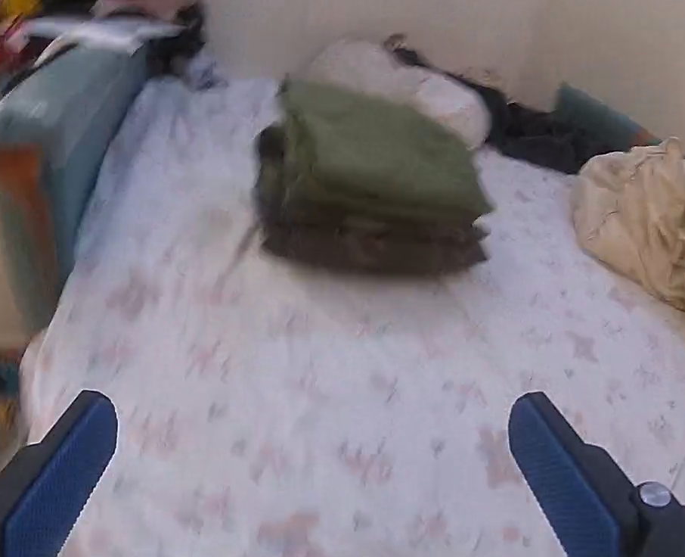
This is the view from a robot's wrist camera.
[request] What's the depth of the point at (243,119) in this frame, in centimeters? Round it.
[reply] Approximately 107cm.
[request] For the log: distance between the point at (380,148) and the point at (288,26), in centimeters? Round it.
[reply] Looks like 115cm.
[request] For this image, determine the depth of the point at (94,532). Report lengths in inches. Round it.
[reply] I'd say 11in.
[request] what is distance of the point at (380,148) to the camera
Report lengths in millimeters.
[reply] The camera is 580mm from the point at (380,148).
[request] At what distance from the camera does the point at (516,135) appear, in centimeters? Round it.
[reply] 132cm from the camera.
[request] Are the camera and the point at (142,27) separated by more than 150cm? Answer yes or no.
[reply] no
